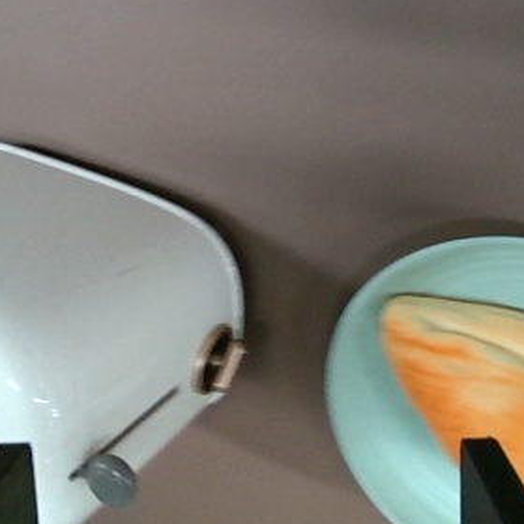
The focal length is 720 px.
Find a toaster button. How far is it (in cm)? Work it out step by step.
Location: (113, 480)
Edges: (90, 460), (131, 499)
Span in the image = √((131 - 90)² + (499 - 460)²) = 57 px
True span ≈ 2.4 cm
Depth = focal length · true span / span in the image = 720 · 2.4 / 57 = 30.3 cm
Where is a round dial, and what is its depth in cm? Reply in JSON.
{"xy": [225, 360], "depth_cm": 38.7}
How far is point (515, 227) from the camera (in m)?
0.34
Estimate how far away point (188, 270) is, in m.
0.37
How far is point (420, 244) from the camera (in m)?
0.36
